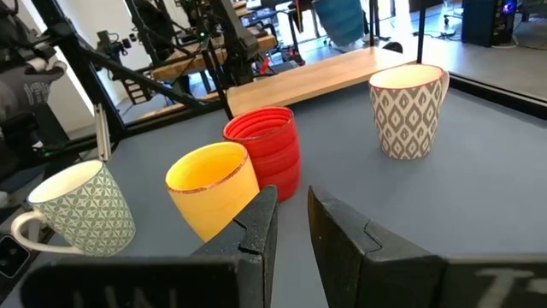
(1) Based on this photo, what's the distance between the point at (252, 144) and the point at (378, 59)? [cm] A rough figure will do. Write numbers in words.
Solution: forty-six centimetres
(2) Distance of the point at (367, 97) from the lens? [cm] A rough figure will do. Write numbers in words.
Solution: fifty-seven centimetres
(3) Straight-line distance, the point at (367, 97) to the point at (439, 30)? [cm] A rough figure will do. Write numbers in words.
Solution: four hundred seventy centimetres
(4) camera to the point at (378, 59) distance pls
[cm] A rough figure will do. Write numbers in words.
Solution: sixty-three centimetres
